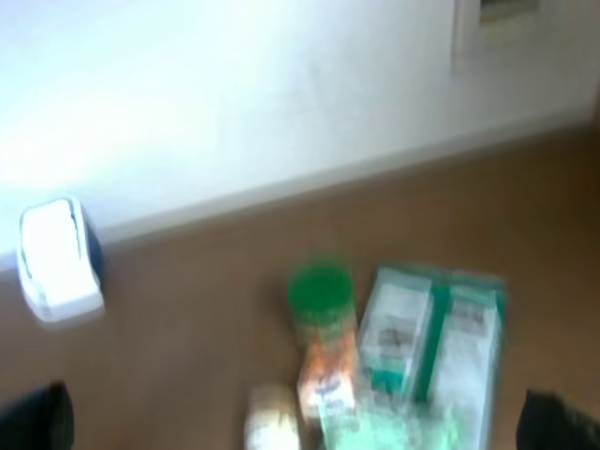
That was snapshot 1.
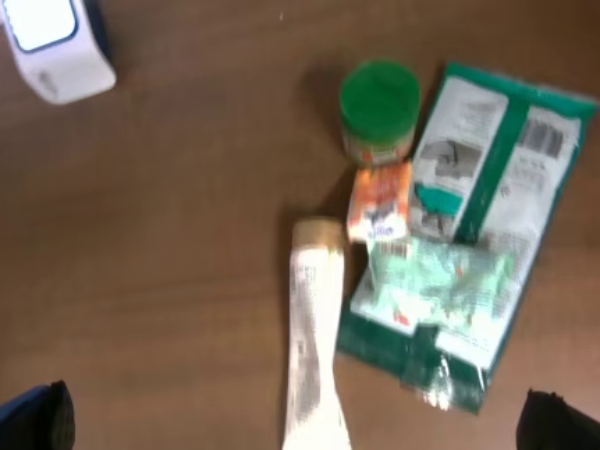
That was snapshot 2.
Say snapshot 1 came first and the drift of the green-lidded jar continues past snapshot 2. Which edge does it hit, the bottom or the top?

the top

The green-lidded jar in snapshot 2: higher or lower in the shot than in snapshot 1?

higher

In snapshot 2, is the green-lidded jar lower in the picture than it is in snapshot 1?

no

